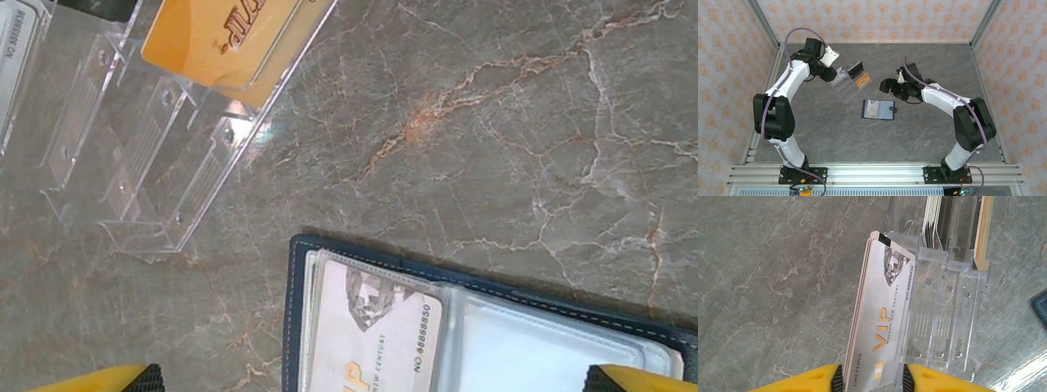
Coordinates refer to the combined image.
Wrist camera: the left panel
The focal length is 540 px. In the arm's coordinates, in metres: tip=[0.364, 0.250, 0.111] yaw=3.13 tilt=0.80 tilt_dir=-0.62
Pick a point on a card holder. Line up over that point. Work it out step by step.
Card holder: pixel (293, 357)
Where the gripper would land: (560, 297)
Gap right in the picture ≈ -0.115 m
Gap up in the picture ≈ -0.042 m
Picture right, in the arm's axes = (cos(yaw), sin(yaw)) = (cos(3.13), sin(3.13)) = (-1.000, 0.012)
Picture up, in the arm's axes = (-sin(yaw), cos(yaw)) = (-0.012, -1.000)
Move = gap right × picture right + gap up × picture up = -0.115 × (-1.000, 0.012) + (-0.042) × (-0.012, -1.000) = (0.116, 0.041) m
Target = tip + move = (0.364, 0.250) + (0.116, 0.041) = (0.480, 0.291) m
Length of the move = √(0.116² + 0.041²) = 0.123 m
Lined up before the move (within 0.02 m)? 0.123 ≥ 0.02, so no
